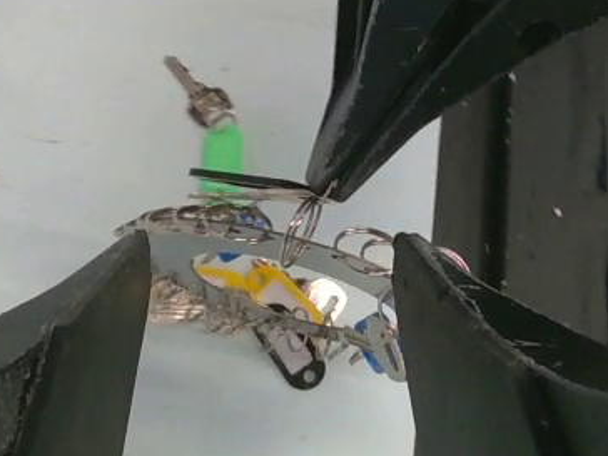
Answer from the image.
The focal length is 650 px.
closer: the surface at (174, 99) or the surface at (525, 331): surface at (525, 331)
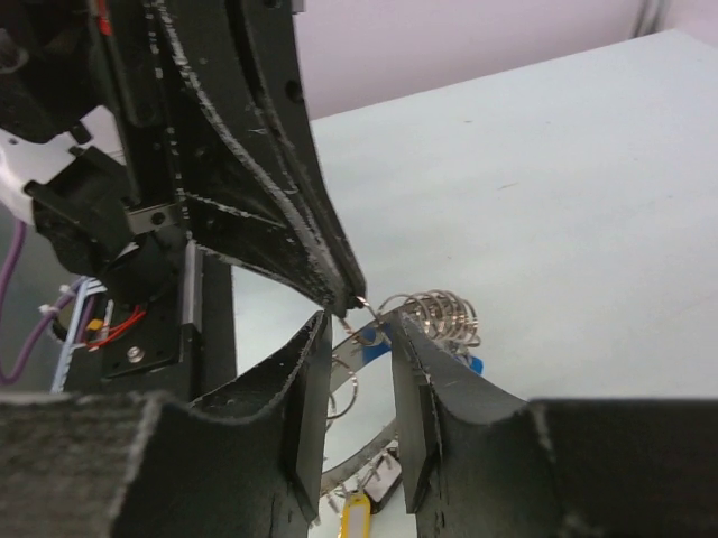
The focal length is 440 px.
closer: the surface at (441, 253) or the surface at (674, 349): surface at (674, 349)
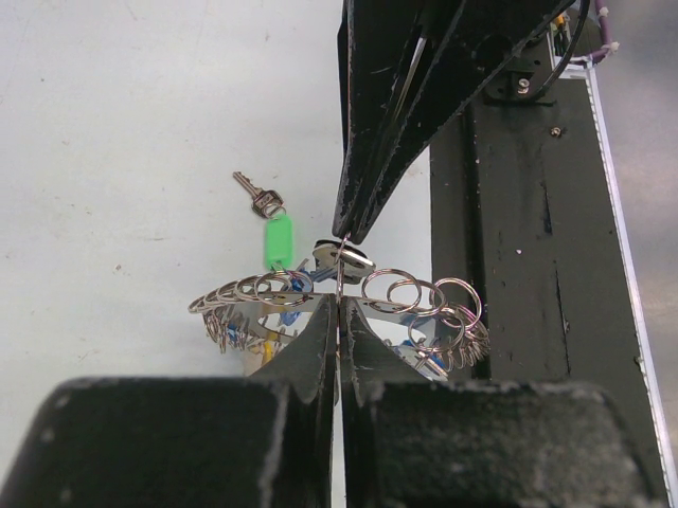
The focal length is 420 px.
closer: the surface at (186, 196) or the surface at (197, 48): surface at (186, 196)
